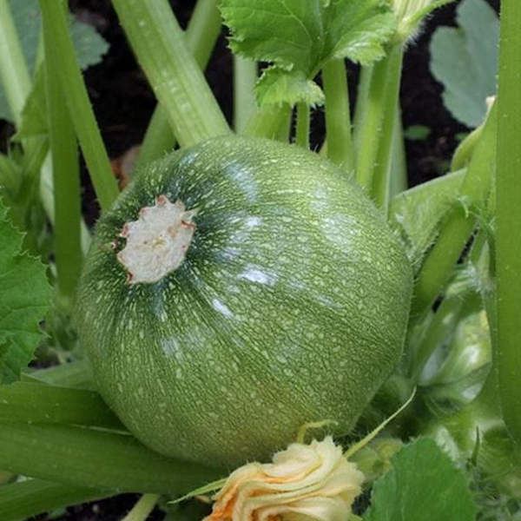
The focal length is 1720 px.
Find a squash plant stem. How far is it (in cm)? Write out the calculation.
Location: (64, 177)
Edges: (46, 18), (72, 300)
Size in pixels = √((72 − 46)² + (300 − 18)²) = 283 px
True size ≈ 13.7 cm
Distance from the camera = focal length × true size ÷ size in pixels = 1720 × 13.7 ÷ 283 = 83.3 cm
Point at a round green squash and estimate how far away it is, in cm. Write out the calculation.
Location: (241, 300)
Edges: (98, 384), (379, 217)
Size in pixels = √((379 − 98)² + (384 − 217)²) = 327 px
True size ≈ 12.9 cm
Distance from the camera = focal length × true size ÷ size in pixels = 1720 × 12.9 ÷ 327 = 67.9 cm
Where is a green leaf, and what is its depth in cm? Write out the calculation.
Location: (422, 488)
Edges: (372, 491), (469, 485)
Size in pixels = √((469 − 372)² + (491 − 485)²) = 97 px
True size ≈ 3.3 cm
Distance from the camera = focal length × true size ÷ size in pixels = 1720 × 3.3 ÷ 97 = 58.5 cm
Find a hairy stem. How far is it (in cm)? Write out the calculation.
Location: (338, 115)
Edges: (333, 60), (346, 171)
Size in pixels = √((346 − 333)² + (171 − 60)²) = 112 px
True size ≈ 4.9 cm
Distance from the camera = focal length × true size ÷ size in pixels = 1720 × 4.9 ÷ 112 = 75.2 cm
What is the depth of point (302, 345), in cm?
66.8
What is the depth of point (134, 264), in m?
0.679
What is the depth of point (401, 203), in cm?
78.2
